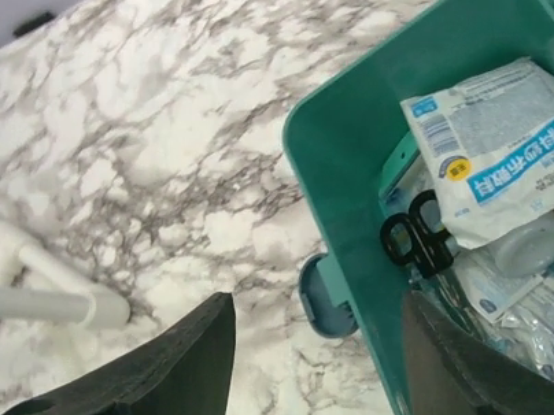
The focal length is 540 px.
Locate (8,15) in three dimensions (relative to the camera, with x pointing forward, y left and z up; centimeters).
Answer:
(78.0, 36.0, 25.9)

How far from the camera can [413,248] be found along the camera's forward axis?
324 millimetres

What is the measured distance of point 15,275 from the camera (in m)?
0.650

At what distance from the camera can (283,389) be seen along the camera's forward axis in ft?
1.381

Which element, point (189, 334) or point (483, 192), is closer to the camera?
point (189, 334)

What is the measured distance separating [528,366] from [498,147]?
0.128 meters

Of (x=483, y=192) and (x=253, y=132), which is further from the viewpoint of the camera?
(x=253, y=132)

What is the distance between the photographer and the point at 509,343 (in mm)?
297

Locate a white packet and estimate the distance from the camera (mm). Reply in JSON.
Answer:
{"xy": [514, 148], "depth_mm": 299}

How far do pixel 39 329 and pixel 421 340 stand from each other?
595 millimetres

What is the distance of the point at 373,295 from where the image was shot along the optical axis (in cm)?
29.0

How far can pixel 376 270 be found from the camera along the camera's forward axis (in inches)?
12.26

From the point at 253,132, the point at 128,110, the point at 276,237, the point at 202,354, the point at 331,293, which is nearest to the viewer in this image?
the point at 202,354

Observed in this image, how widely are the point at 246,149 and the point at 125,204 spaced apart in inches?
6.25

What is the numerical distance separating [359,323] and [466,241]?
0.081 m

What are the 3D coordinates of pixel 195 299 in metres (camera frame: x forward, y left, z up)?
(0.496, 0.073, -0.084)

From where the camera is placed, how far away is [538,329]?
29.1cm

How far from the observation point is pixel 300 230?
449mm
